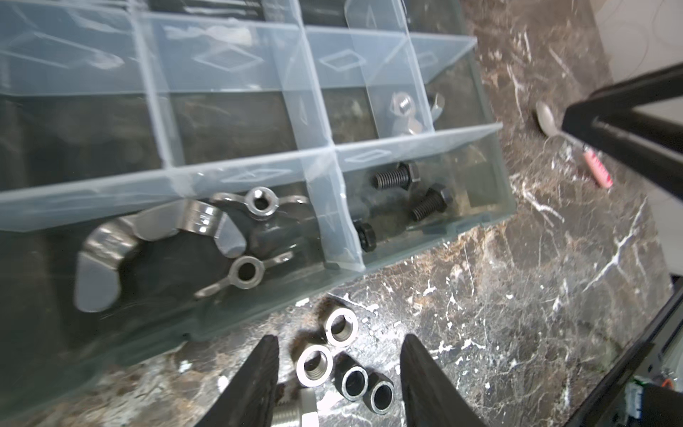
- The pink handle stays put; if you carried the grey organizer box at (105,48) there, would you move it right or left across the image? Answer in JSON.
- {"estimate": "right"}
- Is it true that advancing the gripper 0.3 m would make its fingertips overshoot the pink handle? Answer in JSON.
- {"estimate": true}
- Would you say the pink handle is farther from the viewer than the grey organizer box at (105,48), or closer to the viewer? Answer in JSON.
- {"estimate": "farther"}
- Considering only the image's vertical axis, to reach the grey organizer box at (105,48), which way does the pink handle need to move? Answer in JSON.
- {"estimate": "up"}
